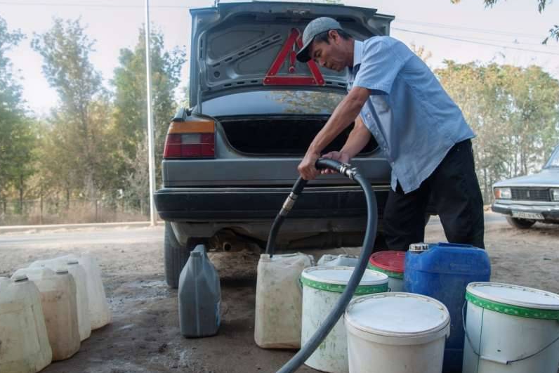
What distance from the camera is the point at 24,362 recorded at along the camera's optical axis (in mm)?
2009

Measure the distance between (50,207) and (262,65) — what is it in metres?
15.9

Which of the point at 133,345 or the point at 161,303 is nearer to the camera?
the point at 133,345

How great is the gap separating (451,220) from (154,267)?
3.38 m

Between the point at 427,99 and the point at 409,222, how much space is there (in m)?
0.72

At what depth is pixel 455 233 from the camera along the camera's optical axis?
2.30 metres

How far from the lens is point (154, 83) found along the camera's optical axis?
19535mm

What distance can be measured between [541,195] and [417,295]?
6504 millimetres

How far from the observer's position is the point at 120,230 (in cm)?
1084

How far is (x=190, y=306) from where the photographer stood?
250cm

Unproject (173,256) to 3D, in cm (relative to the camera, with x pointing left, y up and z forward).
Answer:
(82, -53, 333)

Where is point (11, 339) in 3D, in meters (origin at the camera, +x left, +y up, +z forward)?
(1.22, -0.70, 1.97)

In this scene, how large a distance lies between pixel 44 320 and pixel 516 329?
2.12 meters

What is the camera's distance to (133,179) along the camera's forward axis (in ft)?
58.7

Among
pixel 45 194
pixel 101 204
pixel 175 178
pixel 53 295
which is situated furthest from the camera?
pixel 45 194

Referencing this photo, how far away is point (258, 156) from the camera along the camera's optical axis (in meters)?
2.79

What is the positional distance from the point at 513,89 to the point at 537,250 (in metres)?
15.7

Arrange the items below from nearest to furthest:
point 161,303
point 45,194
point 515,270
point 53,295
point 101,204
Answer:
point 53,295, point 161,303, point 515,270, point 101,204, point 45,194

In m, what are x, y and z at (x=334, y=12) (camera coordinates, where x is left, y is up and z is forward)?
(-0.43, 1.36, 3.36)

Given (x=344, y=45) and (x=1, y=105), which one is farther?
(x=1, y=105)

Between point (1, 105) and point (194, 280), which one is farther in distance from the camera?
point (1, 105)

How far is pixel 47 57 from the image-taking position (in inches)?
770

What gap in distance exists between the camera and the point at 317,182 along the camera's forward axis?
2753mm
